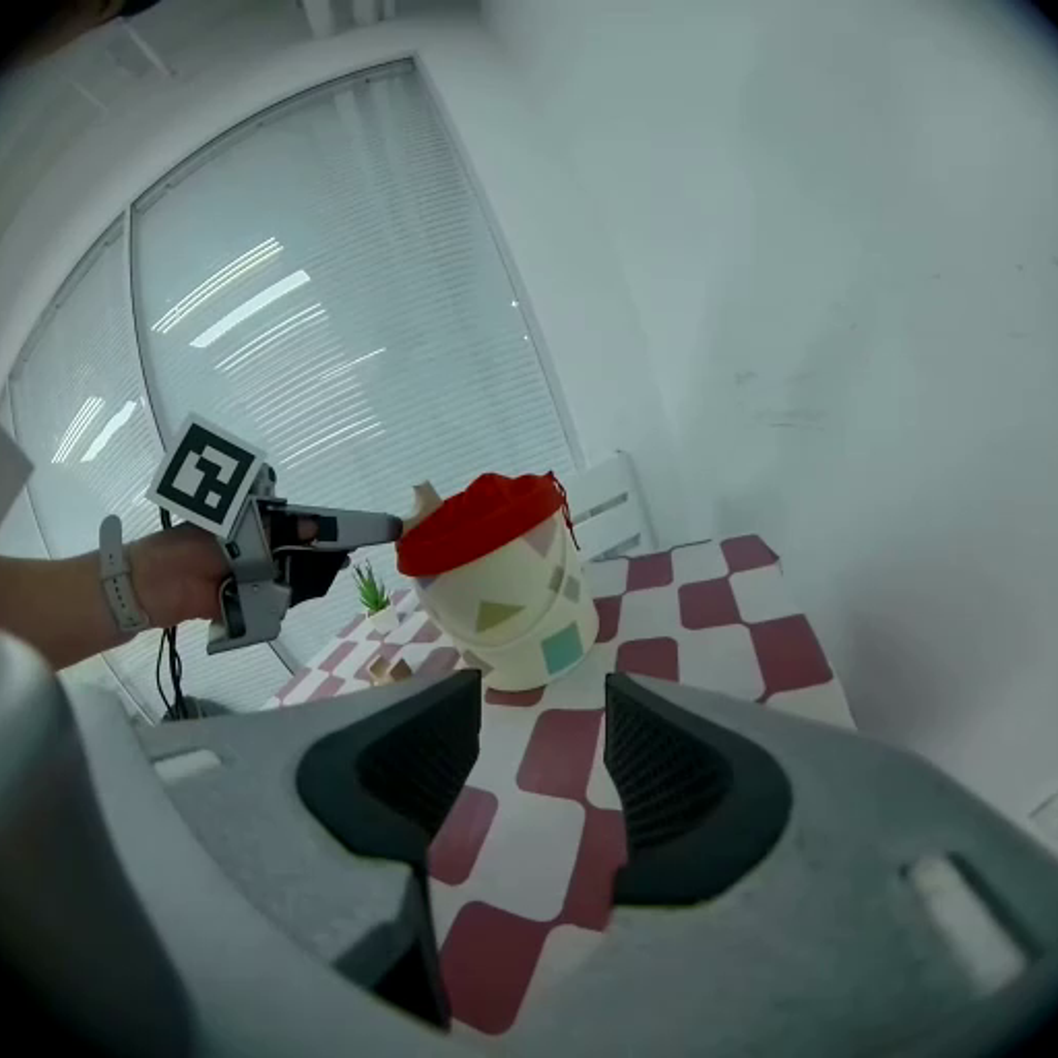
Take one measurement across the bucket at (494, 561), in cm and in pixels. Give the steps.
Physical size ≈ 16.0 cm
Edges: (442, 628), (573, 541)
Apparent size = √((573 − 442)² + (628 − 541)²) = 157 px
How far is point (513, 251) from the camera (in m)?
0.63
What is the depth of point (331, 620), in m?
0.80
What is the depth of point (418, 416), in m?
0.73
